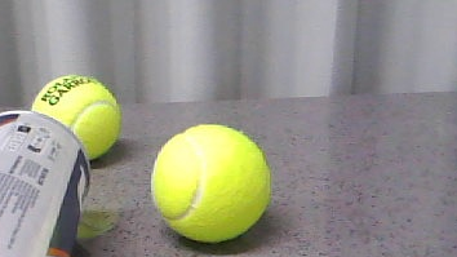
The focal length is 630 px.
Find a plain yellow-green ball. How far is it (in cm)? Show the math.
Location: (212, 174)
Endpoints: (151, 183), (270, 183)
Span in pixels = 270 - 151 = 119 px
Real span: about 6.6 cm
Distance = focal length * real span / span in pixels = 630 * 6.6 / 119 = 34.9 cm
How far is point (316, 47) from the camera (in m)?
0.652
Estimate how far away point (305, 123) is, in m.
0.575
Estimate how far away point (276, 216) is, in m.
0.394
